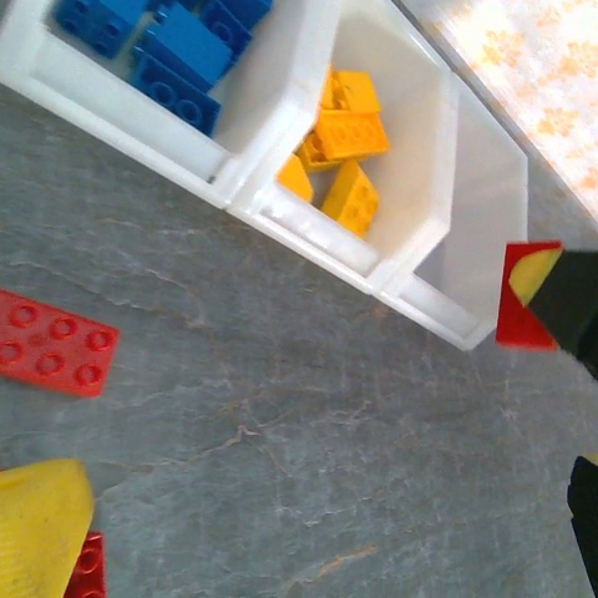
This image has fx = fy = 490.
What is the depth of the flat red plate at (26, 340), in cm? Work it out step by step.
Actual size ≈ 3.2 cm
Endpoints: (13, 379), (39, 303)
Size in pixels = √((39 − 13)² + (379 − 303)²) = 80 px
Distance = focal length × actual size ÷ size in pixels = 490 × 3.2 ÷ 80 = 19.6 cm
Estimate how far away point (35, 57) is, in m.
0.203
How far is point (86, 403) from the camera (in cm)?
22.8
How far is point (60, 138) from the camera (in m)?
0.243
